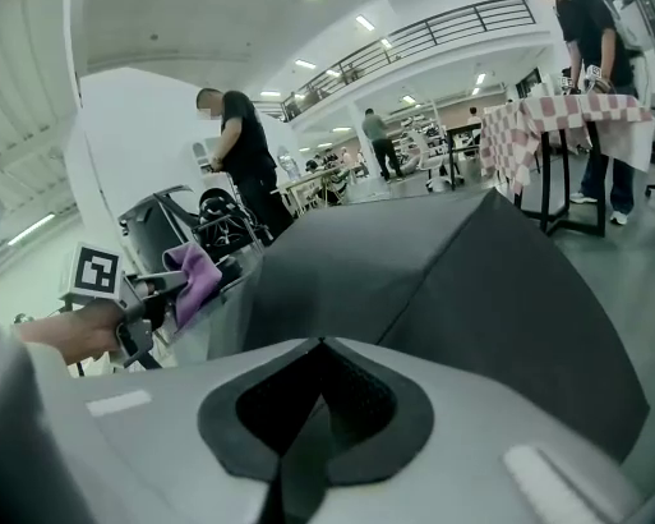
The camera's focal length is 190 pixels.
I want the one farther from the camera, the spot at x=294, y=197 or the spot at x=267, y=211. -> spot at x=294, y=197
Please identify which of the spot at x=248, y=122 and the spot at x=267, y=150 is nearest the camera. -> spot at x=248, y=122
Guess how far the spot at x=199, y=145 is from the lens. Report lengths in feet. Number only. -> 7.8
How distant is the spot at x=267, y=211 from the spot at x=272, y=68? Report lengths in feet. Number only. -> 24.1
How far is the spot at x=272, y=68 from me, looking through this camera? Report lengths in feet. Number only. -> 15.3
